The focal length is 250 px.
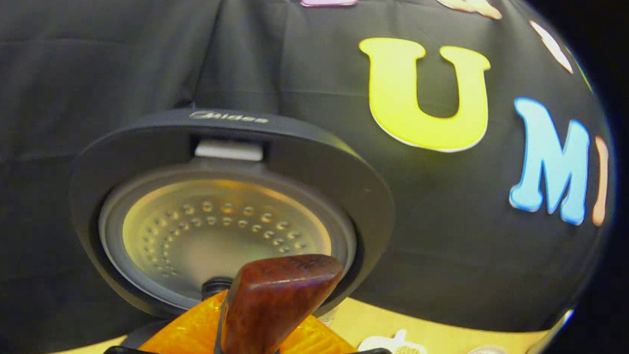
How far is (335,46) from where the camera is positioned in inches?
21.40

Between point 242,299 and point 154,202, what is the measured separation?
9.6 centimetres

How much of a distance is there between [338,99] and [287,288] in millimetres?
555

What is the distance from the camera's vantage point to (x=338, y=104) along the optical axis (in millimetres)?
556

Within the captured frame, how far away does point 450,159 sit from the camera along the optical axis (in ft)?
1.59

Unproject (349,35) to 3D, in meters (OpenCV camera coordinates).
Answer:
(0.121, -0.419, 0.530)

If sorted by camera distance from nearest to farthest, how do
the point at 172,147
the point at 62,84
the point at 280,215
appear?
the point at 172,147 < the point at 280,215 < the point at 62,84

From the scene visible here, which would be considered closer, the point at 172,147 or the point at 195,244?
the point at 172,147

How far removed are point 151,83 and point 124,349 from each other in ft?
2.59

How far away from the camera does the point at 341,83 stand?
549mm

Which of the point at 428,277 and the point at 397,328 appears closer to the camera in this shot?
the point at 397,328

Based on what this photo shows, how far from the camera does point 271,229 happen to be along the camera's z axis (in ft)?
0.50

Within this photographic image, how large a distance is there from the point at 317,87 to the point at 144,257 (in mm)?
553

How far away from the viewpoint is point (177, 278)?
16.8 centimetres

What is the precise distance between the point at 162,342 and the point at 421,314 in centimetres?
66.2

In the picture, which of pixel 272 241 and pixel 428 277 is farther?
pixel 428 277

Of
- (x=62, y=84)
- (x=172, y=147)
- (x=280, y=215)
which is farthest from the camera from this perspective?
(x=62, y=84)

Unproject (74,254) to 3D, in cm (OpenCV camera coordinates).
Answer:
(-74.5, 27.9, 43.3)

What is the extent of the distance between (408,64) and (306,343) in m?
0.61

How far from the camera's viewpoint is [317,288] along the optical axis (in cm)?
6.7

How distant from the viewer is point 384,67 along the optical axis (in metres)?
0.51

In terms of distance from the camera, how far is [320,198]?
0.422 ft

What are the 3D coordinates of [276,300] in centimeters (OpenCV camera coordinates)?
(-0.9, 4.2, 6.3)
